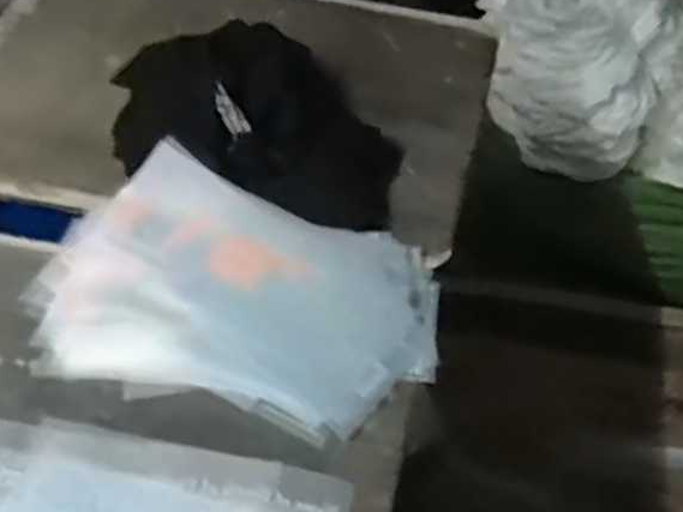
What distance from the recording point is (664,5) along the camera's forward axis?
1305 mm

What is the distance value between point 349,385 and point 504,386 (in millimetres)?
853

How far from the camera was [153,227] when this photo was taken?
674 millimetres

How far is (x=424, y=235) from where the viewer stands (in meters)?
0.702

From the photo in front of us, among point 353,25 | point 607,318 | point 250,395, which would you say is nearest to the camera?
point 250,395

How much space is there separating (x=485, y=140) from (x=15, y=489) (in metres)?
1.144

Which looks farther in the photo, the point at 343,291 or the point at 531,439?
the point at 531,439

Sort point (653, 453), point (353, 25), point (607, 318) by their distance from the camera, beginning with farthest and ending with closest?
1. point (607, 318)
2. point (653, 453)
3. point (353, 25)

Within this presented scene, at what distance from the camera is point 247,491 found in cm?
56.1

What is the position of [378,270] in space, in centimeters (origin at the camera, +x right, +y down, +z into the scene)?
(3.4, 1.2, 66.1)

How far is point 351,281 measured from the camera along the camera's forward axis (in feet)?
2.135

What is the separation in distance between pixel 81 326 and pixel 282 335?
0.537 feet

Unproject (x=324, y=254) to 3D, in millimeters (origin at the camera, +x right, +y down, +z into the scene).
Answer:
(-12, -1, 670)

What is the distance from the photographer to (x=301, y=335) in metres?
0.614

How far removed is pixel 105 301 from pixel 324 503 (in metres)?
0.247

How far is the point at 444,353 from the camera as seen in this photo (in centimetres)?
135.4

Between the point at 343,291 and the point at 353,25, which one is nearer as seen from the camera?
the point at 343,291

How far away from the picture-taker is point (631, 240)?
1583mm

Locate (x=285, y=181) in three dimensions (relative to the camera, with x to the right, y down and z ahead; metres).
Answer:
(-0.047, -0.066, 0.696)

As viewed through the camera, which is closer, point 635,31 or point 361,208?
point 361,208

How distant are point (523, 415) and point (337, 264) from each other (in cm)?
83.4

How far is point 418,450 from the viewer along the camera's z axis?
1288mm

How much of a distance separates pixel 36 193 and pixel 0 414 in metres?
0.228
